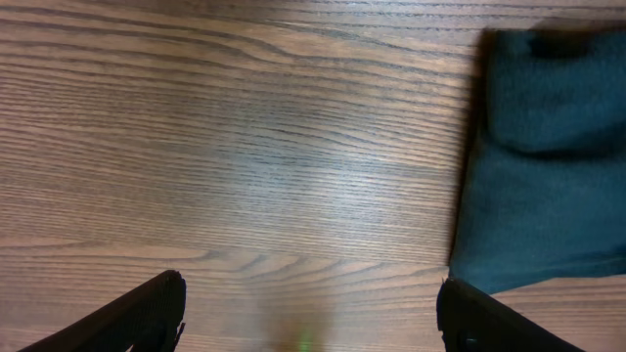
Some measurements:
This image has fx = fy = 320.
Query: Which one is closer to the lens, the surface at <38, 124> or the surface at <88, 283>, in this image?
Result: The surface at <38, 124>.
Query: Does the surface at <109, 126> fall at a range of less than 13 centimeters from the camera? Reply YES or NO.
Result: NO.
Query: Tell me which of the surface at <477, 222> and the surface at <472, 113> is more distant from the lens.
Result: The surface at <477, 222>.
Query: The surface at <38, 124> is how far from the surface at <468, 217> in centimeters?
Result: Approx. 27.2 centimeters.
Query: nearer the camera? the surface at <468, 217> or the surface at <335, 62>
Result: The surface at <335, 62>.
